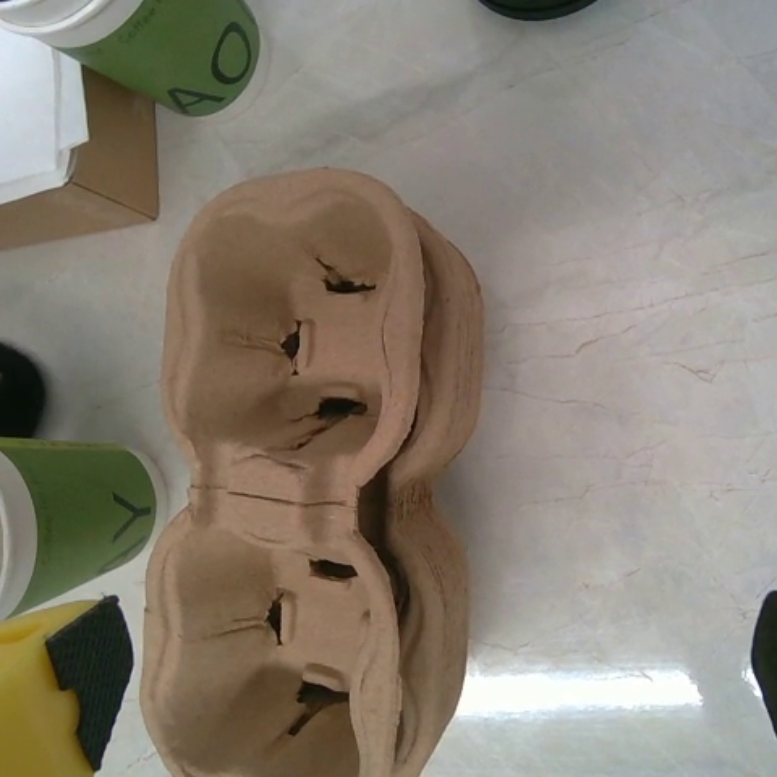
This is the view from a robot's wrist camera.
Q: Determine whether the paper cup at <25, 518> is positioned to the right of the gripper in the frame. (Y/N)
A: N
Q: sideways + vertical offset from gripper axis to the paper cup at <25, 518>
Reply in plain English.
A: The sideways and vertical offset from the gripper's axis to the paper cup at <25, 518> is 5.9 in to the left and 2.9 in down.
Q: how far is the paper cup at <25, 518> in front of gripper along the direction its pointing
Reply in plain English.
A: Moving straight along its axis, the tool tip reaches the level of the paper cup at <25, 518> after 4.7 in.
